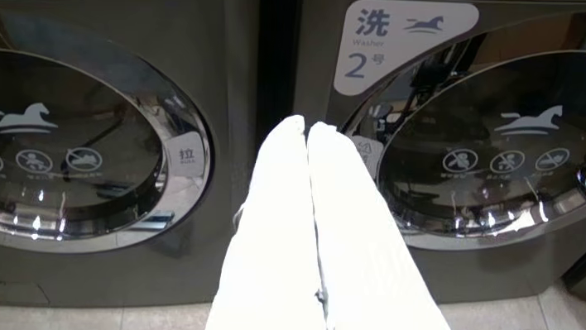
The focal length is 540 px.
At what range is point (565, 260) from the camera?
46.32 inches

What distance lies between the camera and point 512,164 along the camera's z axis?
877 mm

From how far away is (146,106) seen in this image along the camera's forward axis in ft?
2.366

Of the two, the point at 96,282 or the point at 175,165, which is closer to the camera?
the point at 175,165

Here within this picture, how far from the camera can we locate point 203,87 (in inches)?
27.80

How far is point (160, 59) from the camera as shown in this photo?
2.158ft

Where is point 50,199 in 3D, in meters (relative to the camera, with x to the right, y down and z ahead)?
(-0.397, 0.057, 0.866)

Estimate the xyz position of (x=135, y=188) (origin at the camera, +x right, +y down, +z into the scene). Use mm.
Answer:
(-258, 37, 874)

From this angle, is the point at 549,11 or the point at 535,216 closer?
the point at 549,11

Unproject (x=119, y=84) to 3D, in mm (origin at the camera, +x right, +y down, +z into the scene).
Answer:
(-223, -103, 688)

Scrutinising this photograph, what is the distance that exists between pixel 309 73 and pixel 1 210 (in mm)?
568

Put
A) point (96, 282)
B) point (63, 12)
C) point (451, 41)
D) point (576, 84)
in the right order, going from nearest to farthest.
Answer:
point (63, 12)
point (451, 41)
point (576, 84)
point (96, 282)

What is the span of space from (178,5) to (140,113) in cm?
19.1

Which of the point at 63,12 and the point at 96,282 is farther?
the point at 96,282

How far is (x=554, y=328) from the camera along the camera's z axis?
51.00 inches

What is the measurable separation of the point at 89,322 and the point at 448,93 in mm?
928

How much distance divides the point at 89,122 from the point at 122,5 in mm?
221

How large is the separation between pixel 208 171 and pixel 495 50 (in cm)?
43.9

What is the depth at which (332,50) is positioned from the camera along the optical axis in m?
0.663

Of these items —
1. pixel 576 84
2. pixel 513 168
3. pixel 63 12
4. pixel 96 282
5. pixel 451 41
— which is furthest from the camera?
pixel 96 282

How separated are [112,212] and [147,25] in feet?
1.345

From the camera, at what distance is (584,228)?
1.056m

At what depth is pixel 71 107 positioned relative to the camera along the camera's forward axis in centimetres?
71.9
